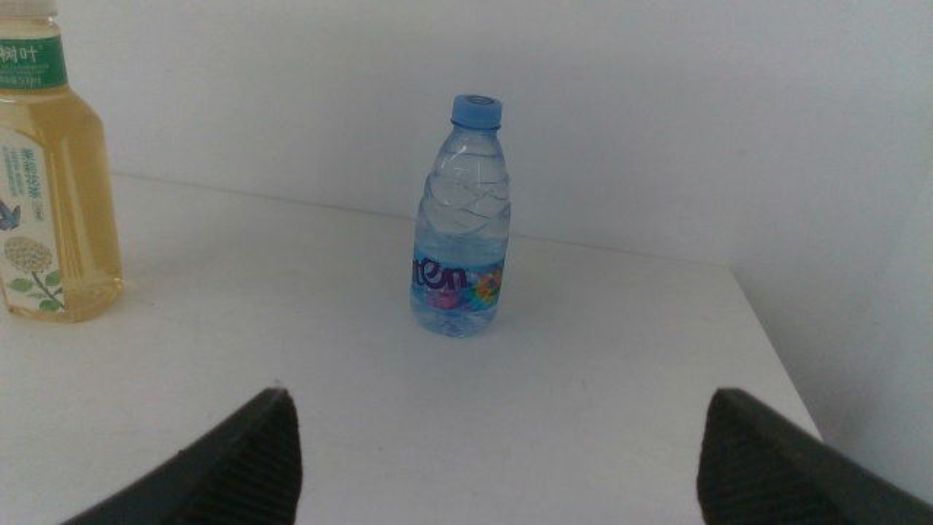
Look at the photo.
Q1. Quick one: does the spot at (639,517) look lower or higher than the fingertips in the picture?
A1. lower

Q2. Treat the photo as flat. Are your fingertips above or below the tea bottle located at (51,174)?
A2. below

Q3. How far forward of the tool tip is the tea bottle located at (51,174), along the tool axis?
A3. approx. 276 mm

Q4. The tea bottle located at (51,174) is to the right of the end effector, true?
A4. nope

